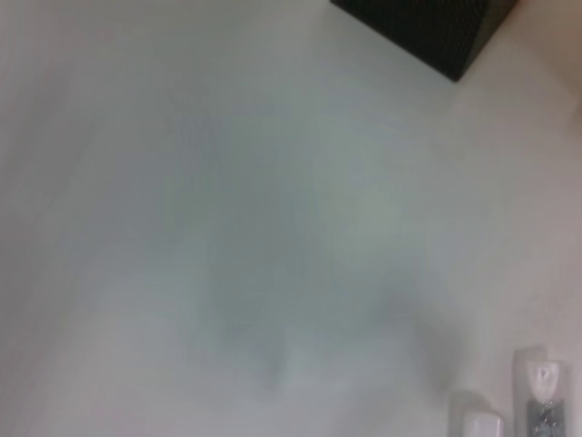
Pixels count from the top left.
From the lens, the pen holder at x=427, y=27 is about 21.8 cm away.
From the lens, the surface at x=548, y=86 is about 23.6 cm away.
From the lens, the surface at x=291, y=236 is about 24.7 cm away.
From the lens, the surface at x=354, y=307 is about 24.0 cm away.
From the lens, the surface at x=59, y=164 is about 26.8 cm away.
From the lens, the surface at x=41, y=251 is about 26.6 cm away.
